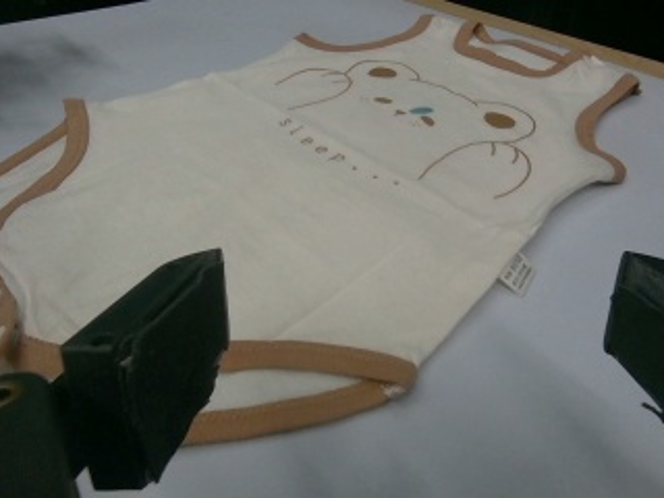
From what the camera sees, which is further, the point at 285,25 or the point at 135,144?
the point at 285,25

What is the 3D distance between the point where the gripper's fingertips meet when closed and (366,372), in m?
0.065

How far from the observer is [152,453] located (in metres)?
0.067

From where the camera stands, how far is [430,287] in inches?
7.52

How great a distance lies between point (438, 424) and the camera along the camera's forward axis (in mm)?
148

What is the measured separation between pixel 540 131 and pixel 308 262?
0.186 meters

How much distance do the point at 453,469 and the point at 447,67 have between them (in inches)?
12.64

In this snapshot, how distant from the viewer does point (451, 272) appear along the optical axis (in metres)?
0.196

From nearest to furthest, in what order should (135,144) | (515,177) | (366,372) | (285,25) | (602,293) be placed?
(366,372) → (602,293) → (515,177) → (135,144) → (285,25)

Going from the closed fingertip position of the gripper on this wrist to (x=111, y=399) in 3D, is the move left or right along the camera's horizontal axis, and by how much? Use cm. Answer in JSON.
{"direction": "left", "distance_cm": 4.8}

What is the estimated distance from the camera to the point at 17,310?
19.2cm

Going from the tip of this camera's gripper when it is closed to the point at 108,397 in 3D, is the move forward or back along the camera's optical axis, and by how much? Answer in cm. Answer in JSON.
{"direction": "back", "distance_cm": 4.8}

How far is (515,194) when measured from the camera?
0.777 feet

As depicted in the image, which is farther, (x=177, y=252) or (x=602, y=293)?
(x=177, y=252)

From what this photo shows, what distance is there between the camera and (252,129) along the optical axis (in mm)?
300

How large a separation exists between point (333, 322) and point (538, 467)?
88 millimetres

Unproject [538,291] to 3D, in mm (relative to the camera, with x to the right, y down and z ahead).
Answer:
(89, 18, 186)

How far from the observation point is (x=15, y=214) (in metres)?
0.242

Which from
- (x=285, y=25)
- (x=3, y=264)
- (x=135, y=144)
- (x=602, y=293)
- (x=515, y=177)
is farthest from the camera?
(x=285, y=25)

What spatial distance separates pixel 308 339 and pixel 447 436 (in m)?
0.062

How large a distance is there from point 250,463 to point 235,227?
0.116m

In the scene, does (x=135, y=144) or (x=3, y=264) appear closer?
(x=3, y=264)

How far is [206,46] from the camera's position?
42.0cm

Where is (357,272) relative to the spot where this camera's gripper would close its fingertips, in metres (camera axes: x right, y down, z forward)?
(-0.007, 0.004, 0.089)

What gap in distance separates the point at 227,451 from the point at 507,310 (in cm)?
11.7

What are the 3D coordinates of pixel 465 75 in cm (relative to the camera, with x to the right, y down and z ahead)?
(10.8, -13.9, 35.2)

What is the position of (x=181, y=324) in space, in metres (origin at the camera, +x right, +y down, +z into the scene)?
(-0.024, 0.012, 0.076)
